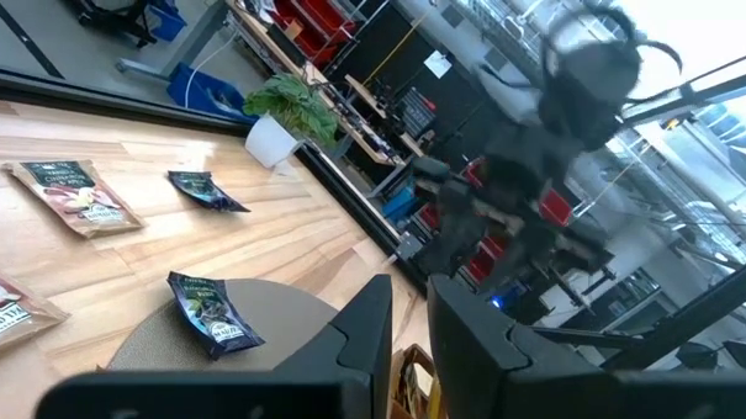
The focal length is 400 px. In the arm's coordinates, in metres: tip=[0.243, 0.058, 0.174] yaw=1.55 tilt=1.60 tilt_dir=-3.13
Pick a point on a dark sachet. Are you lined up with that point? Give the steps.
Dark sachet: at (227, 334)
Going straight down, the gripper lands: below the picture
Offset right in the picture ≈ -0.001 m
Offset up in the picture ≈ 0.160 m
Picture right, in the arm's axes = (cos(yaw), sin(yaw)) = (cos(1.55), sin(1.55)) = (0.021, 1.000)
Picture up, in the arm's axes = (-sin(yaw), cos(yaw)) = (-1.000, 0.021)
Move = offset right * picture right + offset up * picture up = -0.001 * (0.021, 1.000) + 0.160 * (-1.000, 0.021) = (-0.160, 0.002) m
Goal = tip + move = (0.243, 0.058) + (-0.160, 0.002) = (0.083, 0.060) m
Distance to move = sqrt((-0.160)^2 + 0.002^2) = 0.160 m
Lined up (within 0.02 m)? 0.160 >= 0.02, so no
